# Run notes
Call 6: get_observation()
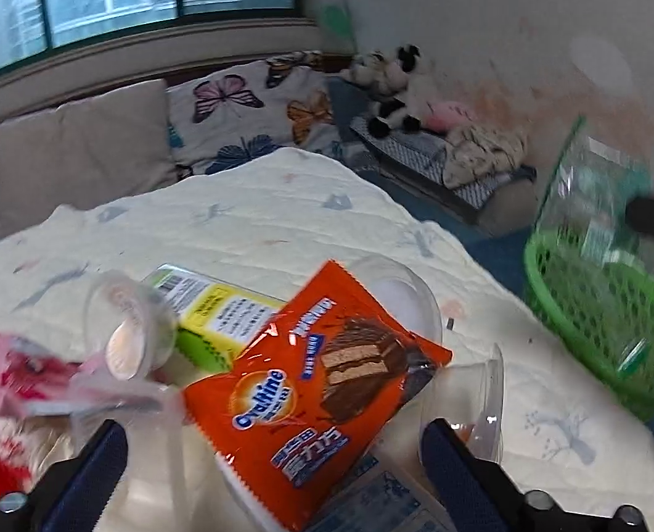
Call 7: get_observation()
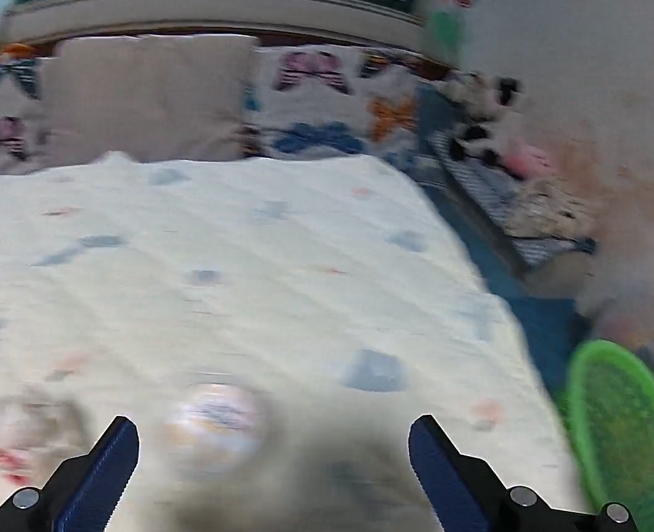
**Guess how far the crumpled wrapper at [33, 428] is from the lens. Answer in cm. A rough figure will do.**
17

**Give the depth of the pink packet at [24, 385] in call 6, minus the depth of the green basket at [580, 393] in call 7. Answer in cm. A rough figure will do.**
-15

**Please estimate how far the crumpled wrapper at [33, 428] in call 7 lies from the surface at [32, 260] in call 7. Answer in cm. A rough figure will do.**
18

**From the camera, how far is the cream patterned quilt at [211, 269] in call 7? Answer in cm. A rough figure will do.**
32

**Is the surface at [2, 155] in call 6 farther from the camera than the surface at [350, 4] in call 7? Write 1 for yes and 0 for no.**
0

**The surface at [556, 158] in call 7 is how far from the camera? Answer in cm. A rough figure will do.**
106

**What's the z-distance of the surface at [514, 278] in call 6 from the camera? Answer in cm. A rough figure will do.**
86

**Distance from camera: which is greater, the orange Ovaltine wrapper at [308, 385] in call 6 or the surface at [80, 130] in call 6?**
surface at [80, 130] in call 6

